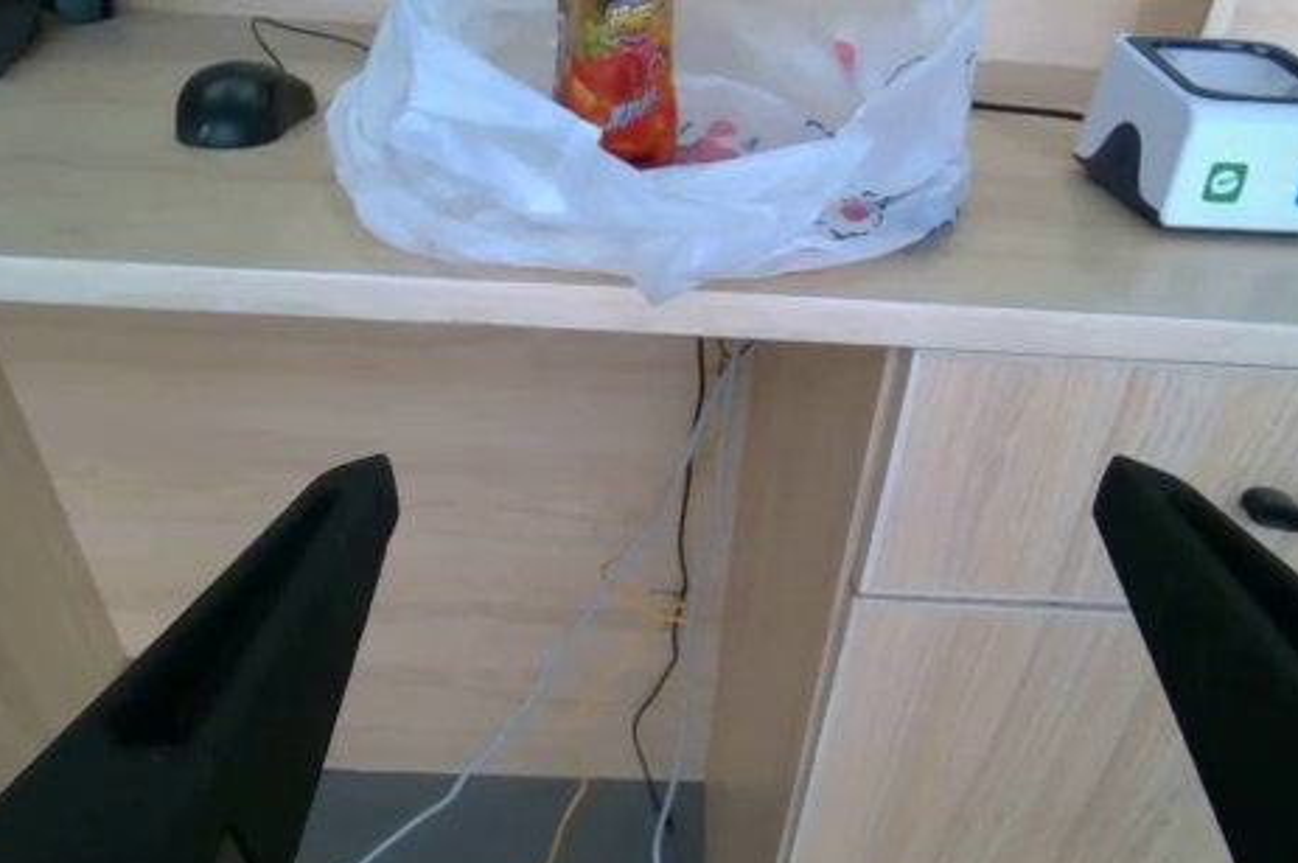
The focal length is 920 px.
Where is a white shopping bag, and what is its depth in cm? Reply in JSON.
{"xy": [814, 183], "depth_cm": 31.0}
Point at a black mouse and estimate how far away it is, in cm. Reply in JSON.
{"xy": [248, 102], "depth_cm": 47.6}
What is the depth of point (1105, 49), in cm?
76.4
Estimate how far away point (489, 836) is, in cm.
122.5
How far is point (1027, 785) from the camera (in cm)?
55.1
